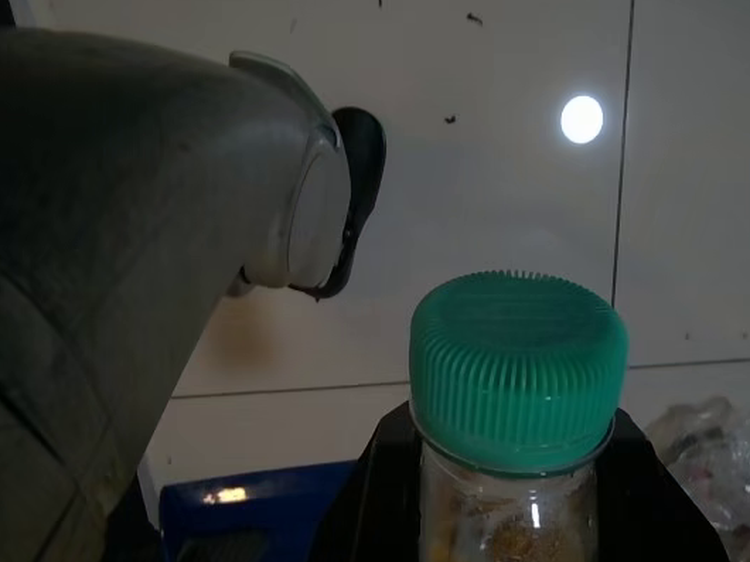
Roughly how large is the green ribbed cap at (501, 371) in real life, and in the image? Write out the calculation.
Physical size: about 2.7 cm
Endpoints: (410, 367), (622, 378)
Size in pixels = sqrt((622 - 410)^2 + (378 - 367)^2) = 212 px
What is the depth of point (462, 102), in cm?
61.1
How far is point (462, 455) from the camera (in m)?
0.070
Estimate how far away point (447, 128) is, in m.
0.622
